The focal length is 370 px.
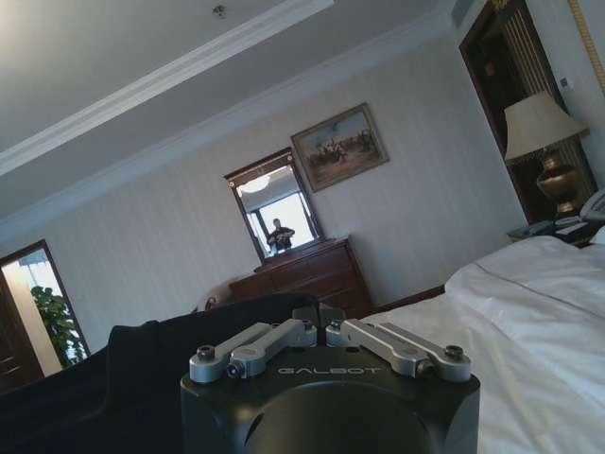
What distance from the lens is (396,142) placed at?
3.499 meters

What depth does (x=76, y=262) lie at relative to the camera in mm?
4161

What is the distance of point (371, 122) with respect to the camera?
3518mm

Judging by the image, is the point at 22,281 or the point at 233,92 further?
the point at 22,281

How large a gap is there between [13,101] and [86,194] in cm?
174.7

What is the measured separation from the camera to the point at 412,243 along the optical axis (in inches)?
139.58

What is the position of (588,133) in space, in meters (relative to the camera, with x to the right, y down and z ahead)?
(1.647, -0.544, 2.074)

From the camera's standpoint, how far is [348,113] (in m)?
3.545

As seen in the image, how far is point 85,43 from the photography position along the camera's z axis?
86.09 inches

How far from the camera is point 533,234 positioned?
2047 millimetres

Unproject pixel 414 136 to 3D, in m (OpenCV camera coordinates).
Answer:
(1.098, -0.877, 3.468)

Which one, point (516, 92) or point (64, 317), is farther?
point (64, 317)

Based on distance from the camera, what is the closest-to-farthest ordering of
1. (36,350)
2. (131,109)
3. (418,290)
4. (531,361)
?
(531,361), (131,109), (418,290), (36,350)

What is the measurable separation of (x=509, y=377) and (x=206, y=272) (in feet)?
11.128

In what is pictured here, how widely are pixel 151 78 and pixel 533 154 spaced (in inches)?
104.28

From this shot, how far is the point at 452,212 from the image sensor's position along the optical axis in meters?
3.461

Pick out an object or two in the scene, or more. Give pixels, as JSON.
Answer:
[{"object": "shirt", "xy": [142, 369]}]

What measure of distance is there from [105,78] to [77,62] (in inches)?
10.78
